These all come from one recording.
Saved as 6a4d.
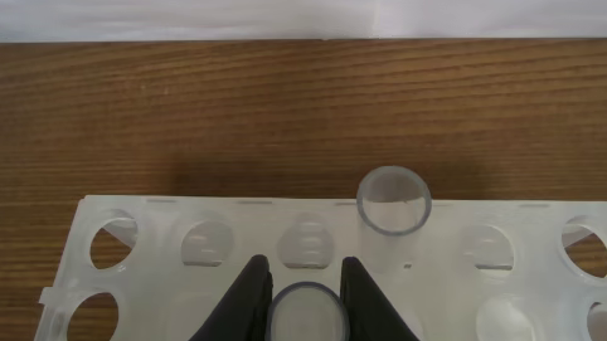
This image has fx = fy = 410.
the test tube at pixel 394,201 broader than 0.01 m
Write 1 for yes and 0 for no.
1
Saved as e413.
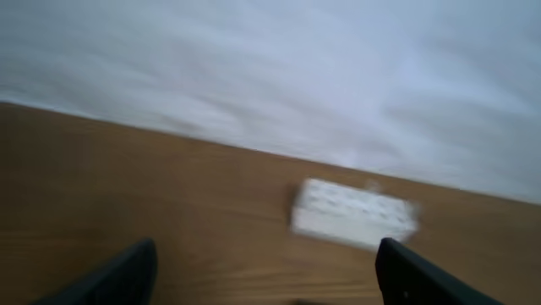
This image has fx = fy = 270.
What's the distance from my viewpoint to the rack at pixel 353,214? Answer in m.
about 0.434 m
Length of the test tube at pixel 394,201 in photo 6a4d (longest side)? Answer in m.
about 0.035 m
